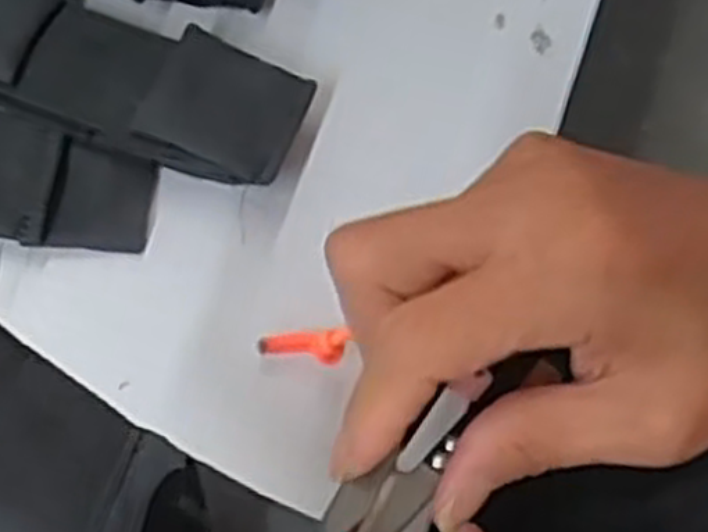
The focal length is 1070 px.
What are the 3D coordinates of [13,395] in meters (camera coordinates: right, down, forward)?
(-0.072, 0.027, 0.218)

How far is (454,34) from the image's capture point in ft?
1.38

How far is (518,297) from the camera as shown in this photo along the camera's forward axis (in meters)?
0.22

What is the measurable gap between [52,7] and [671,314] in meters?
0.24

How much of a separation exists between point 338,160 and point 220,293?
0.223 ft

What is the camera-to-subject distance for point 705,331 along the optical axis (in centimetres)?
23.0

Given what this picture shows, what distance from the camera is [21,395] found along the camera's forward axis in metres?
0.22

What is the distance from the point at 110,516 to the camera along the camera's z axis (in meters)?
0.24

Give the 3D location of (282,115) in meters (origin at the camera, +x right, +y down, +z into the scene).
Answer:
(-0.025, -0.051, 0.371)

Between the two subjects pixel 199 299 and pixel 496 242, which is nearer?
pixel 496 242

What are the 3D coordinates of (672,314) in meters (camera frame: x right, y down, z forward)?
(0.062, 0.010, 0.226)

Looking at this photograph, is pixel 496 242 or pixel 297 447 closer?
pixel 496 242

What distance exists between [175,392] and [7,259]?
0.07 meters

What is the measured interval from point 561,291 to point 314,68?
203 mm

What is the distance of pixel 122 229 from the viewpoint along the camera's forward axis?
1.206 ft

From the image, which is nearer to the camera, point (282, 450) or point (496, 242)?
point (496, 242)

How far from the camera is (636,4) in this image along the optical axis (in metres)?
1.32

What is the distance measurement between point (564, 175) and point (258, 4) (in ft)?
0.63

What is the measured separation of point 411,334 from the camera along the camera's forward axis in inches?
8.87

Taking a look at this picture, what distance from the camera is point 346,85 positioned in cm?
40.2

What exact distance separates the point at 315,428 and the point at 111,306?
80 mm
